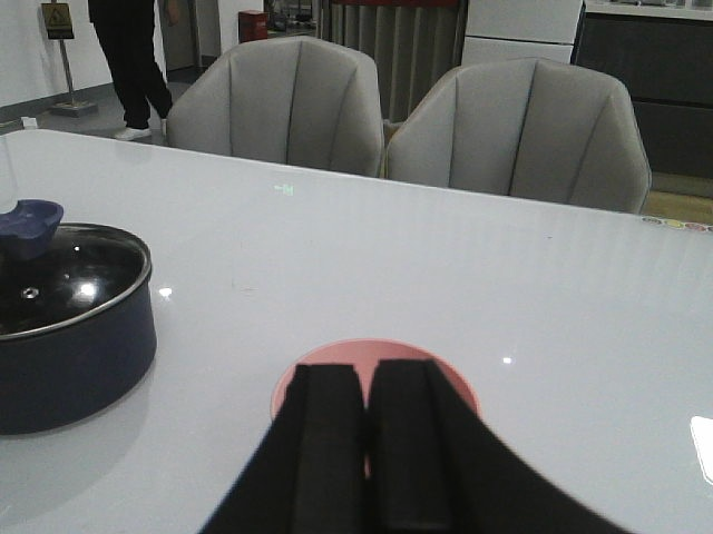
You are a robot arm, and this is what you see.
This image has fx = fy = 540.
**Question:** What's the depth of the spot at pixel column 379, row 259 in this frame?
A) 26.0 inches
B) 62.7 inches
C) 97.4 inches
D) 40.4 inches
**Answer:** A

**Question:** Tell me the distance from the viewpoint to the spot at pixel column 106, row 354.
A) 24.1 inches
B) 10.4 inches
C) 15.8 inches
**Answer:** C

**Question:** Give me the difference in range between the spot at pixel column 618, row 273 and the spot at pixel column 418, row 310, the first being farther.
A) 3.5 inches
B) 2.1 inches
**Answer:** A

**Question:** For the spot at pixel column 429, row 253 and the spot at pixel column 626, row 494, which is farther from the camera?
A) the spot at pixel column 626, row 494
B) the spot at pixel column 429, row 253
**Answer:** B

